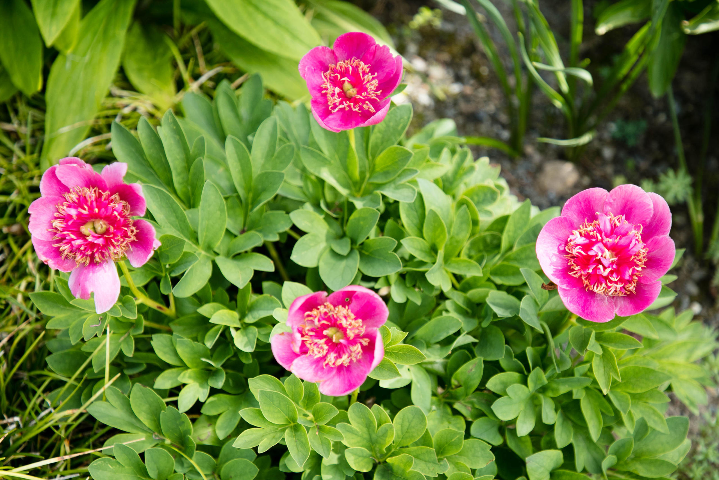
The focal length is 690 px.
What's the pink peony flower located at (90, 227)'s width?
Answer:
about 0.096 meters
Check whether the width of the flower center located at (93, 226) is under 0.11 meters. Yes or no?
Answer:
yes
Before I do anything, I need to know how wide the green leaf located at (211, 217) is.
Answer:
about 0.018 meters
